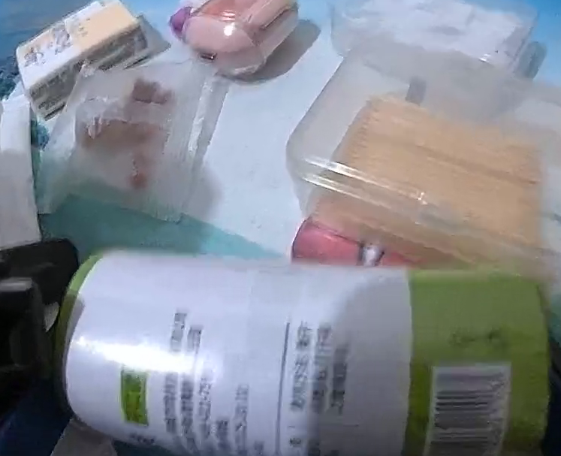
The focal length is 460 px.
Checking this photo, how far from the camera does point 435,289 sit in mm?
80

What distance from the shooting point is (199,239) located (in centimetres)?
14.6

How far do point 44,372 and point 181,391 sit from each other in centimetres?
2.9

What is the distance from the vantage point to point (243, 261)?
90 millimetres

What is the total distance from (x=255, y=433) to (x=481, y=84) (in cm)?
14.4

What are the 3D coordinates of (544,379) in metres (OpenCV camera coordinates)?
(0.047, 0.029, 0.070)

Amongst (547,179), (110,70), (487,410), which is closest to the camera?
(487,410)

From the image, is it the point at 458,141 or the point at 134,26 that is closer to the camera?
the point at 458,141

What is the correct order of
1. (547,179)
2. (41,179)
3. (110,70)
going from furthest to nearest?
(110,70)
(41,179)
(547,179)

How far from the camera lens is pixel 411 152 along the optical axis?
14.1 centimetres

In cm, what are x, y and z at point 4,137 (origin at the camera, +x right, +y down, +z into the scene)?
(-12.2, -3.6, 17.3)

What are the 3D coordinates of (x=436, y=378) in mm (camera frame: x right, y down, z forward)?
(26, 26, 71)

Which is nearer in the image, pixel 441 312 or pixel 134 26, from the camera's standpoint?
pixel 441 312

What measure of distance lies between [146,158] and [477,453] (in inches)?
5.74

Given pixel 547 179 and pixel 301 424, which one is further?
pixel 547 179

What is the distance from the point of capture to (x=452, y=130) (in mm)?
144

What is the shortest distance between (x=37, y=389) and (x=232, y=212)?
0.09 m

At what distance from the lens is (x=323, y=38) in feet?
0.63

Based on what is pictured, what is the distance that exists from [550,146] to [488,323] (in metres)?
0.10

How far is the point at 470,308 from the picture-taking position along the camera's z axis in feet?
0.25

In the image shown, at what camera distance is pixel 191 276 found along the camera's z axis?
3.38 inches

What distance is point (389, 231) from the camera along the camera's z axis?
5.20 inches
